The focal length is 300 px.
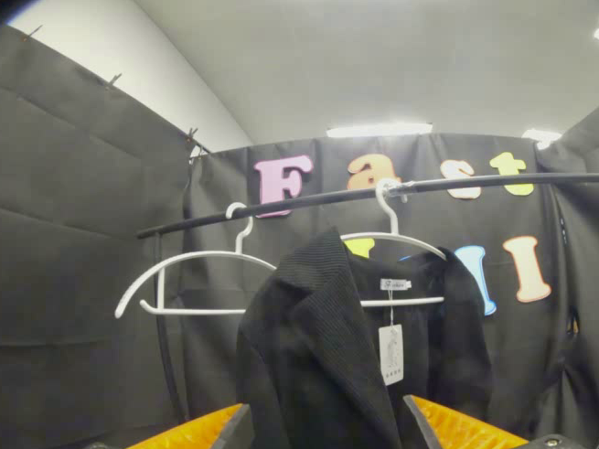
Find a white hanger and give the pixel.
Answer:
(393, 236)

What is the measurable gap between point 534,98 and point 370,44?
1.61 meters

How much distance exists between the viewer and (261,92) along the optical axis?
2.72 meters

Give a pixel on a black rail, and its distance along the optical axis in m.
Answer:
(379,192), 0.412 m

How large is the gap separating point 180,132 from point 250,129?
76.04 inches

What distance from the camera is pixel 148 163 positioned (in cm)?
120.2

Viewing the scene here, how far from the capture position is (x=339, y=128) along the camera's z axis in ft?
10.36

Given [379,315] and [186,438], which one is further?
[379,315]

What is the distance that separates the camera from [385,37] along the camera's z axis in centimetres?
188.0

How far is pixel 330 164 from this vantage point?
4.634 feet

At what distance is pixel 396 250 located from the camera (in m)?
1.10

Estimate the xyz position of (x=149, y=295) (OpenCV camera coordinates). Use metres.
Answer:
(-0.604, 0.302, 1.025)

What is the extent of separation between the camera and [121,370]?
2.476 ft

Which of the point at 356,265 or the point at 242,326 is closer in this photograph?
the point at 242,326

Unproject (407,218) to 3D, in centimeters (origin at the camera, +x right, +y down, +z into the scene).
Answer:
(45.7, -3.8, 118.6)

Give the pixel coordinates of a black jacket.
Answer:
[333,390]

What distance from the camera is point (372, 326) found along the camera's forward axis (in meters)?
0.35

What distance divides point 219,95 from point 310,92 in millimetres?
947

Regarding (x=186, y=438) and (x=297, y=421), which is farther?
(x=297, y=421)

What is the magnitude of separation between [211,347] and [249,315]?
3.020 ft
